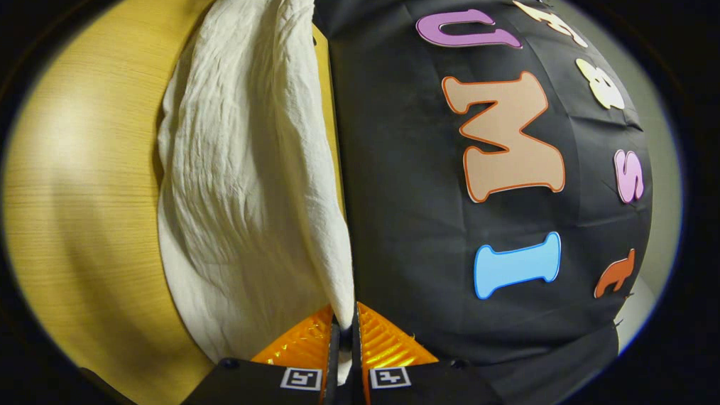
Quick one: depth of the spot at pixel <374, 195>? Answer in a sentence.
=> It's 24.6 inches away.
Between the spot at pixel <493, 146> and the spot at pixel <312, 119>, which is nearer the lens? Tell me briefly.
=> Going with the spot at pixel <312, 119>.
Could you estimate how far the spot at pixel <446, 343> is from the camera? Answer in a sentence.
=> It's roughly 21.5 inches from the lens.
